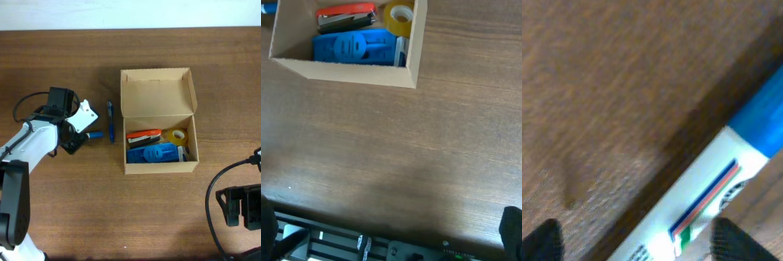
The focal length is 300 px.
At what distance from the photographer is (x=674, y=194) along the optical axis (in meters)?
0.086

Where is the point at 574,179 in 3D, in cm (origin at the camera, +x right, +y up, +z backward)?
(-2.8, -1.7, -10.4)

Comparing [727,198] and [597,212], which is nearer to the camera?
[727,198]

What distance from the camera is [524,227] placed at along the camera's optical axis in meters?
0.111

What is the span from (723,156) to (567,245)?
0.069 metres

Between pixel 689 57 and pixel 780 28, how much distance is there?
27 mm

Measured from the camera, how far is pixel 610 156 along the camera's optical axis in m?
0.101

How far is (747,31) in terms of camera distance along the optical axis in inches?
3.46

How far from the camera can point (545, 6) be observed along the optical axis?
9.4 cm

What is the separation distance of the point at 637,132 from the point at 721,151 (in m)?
0.029

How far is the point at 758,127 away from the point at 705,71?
0.080ft

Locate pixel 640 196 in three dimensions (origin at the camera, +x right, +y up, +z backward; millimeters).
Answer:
(-4, -23, -102)

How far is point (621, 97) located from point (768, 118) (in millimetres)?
45

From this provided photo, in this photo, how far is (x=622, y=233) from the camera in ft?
0.345

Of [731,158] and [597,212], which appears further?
[597,212]

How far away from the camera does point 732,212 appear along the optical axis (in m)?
0.099

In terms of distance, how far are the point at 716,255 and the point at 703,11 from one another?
0.234 ft

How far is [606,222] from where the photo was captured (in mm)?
106

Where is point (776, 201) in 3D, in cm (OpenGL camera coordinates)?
(3.9, -2.3, -9.6)

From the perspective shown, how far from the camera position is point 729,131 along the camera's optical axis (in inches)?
3.21
